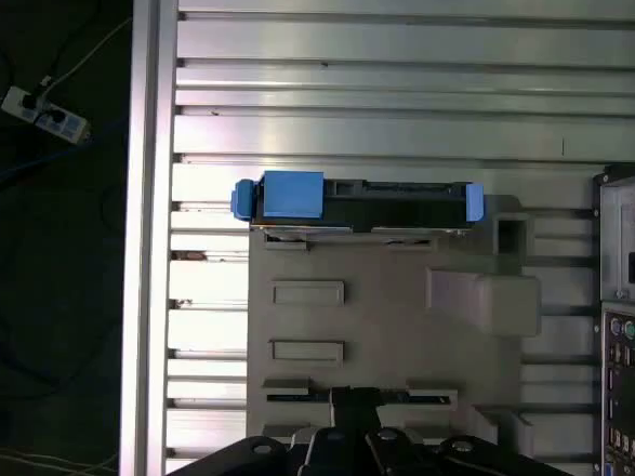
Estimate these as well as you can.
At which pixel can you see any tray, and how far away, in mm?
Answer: (393, 335), 334 mm
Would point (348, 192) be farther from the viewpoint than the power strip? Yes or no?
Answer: No.
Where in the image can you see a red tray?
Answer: This image doesn't seem to have a red tray in it.
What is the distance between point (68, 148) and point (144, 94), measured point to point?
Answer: Around 986 mm.
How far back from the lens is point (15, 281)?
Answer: Around 1154 mm.
